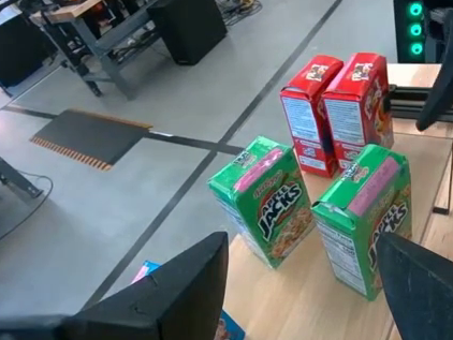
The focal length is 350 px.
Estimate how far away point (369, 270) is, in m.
0.29
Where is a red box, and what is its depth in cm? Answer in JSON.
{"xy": [301, 93], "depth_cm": 35.4}
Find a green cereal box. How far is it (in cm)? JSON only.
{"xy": [363, 207], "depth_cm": 24.8}
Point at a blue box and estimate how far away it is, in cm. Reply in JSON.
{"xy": [229, 336], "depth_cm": 30.9}
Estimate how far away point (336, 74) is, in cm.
36.8
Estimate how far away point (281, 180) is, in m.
0.32
